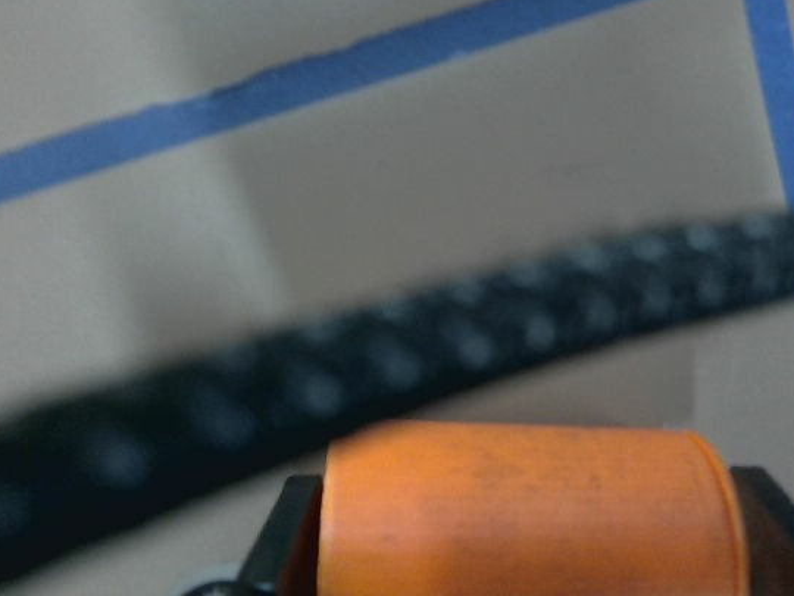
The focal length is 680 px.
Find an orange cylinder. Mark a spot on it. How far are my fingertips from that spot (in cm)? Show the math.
Where the fingertips would meet: at (520, 490), depth ≈ 16.0 cm
Orange cylinder: at (438, 508), depth ≈ 11.8 cm
Forward = object depth − fingertip depth = 11.8 − 16.0 = -4.2 cm
Right of the fingertips ≈ -1.7 cm
Down from the fingertips ≈ -1.2 cm
Straight-line distance = √(forward² + right² + down²) = √((-4.2)² + (-1.7)² + (-1.2)²) = 4.7 cm
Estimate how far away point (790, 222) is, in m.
0.167
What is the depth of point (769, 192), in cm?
16.5
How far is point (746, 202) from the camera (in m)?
0.165
